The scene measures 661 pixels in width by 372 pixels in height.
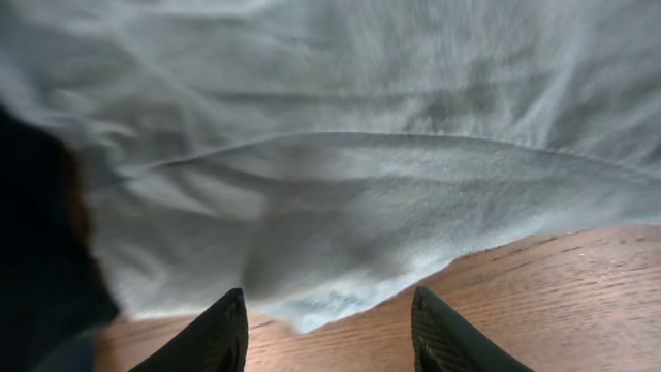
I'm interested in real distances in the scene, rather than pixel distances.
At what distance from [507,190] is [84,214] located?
6.44 inches

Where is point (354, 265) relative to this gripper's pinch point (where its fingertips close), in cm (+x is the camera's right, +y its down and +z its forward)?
(1.0, -0.3, 3.9)

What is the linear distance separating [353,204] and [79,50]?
112 millimetres

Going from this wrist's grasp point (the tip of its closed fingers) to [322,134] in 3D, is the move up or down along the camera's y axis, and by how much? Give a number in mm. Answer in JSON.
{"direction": "up", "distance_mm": 52}

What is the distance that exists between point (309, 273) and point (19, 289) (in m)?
0.098

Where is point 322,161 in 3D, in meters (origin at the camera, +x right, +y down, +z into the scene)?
(-0.003, -0.009, 0.124)

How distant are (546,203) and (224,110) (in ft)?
0.400

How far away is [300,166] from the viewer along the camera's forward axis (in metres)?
0.125

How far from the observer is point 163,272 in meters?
0.139

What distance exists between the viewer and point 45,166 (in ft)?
0.408

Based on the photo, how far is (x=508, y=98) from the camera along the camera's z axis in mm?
111

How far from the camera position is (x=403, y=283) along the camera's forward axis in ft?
0.449

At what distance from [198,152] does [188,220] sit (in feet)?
0.095

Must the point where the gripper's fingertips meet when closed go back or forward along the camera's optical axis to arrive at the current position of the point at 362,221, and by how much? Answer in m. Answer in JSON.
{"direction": "forward", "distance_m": 0.034}

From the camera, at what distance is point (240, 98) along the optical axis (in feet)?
0.391

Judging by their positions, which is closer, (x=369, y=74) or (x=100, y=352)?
(x=369, y=74)

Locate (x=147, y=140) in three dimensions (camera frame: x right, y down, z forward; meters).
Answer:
(-0.070, -0.018, 0.126)

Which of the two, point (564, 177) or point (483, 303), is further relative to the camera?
point (483, 303)

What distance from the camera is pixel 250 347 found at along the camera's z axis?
158 mm

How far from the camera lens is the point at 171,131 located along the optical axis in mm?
125

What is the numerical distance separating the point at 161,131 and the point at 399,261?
10.4 cm

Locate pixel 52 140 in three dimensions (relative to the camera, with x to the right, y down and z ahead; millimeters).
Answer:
(-106, -18, 125)

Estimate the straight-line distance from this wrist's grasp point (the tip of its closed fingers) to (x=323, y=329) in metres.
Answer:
0.063

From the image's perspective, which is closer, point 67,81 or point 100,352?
point 67,81

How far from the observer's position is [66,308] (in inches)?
4.86
